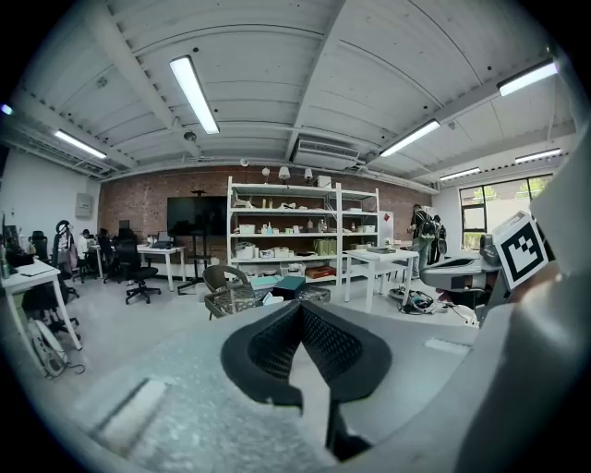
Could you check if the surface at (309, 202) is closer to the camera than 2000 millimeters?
no
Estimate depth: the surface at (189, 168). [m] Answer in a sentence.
Looking through the camera, the surface at (189, 168) is about 2.487 meters away.
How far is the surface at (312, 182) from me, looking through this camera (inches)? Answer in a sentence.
The depth of the surface at (312, 182) is 115.3 inches.
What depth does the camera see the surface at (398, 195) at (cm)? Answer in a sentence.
The surface at (398, 195) has a depth from the camera of 374.9 centimeters.
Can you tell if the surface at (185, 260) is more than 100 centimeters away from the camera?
yes
